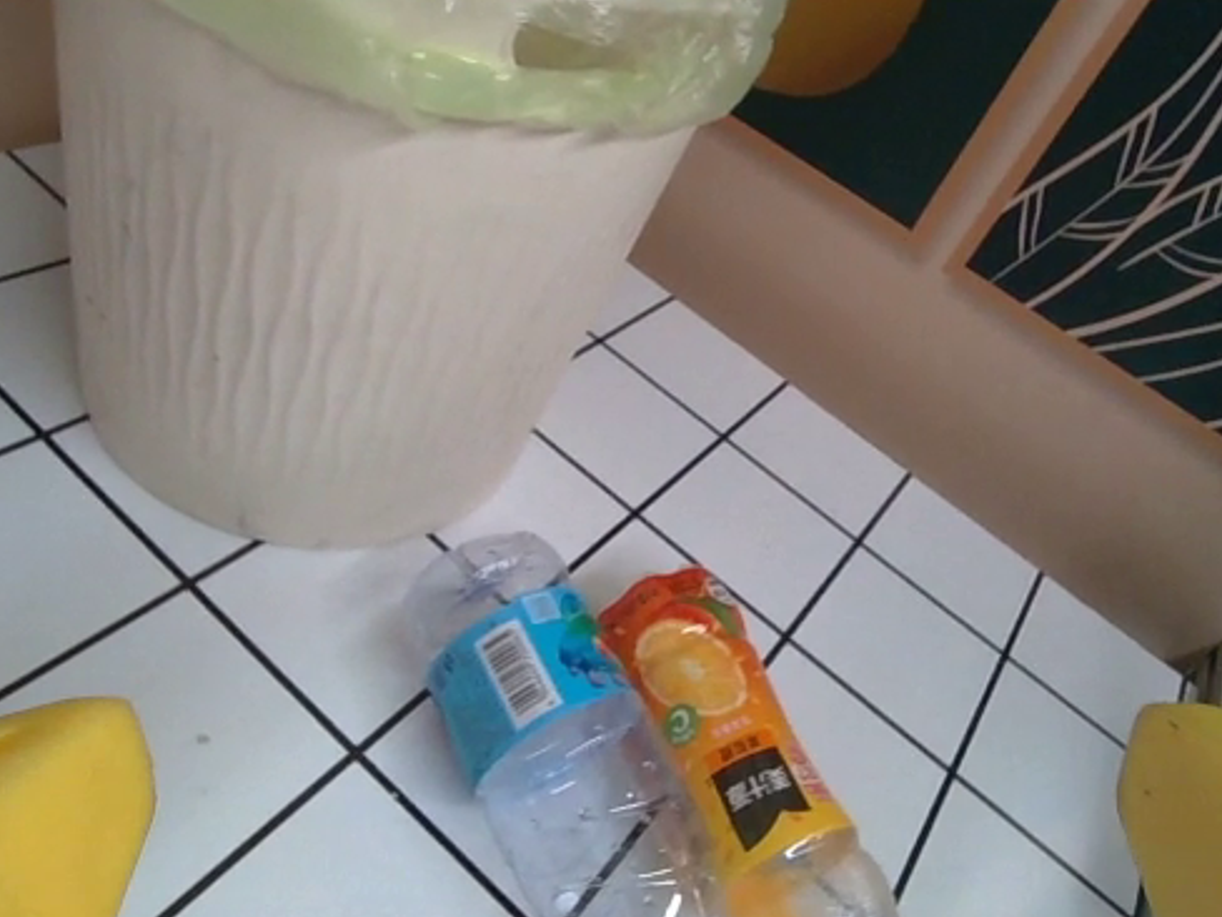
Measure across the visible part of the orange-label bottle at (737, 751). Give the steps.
Physical span ≈ 11.7 cm
Opposite edges: (651, 579), (787, 850)
Span in the image = √((787 - 651)² + (850 - 579)²) = 303 px
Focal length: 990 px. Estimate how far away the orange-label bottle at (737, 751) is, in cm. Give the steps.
Depth = focal length · physical span / span in the image = 990 · 11.7 / 303 = 38.2 cm
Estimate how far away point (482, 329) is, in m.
0.365
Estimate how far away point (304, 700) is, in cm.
38.6
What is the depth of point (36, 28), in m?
0.542
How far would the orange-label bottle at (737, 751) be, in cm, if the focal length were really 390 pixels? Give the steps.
Depth = focal length · physical span / span in the image = 390 · 11.7 / 303 = 15.1 cm
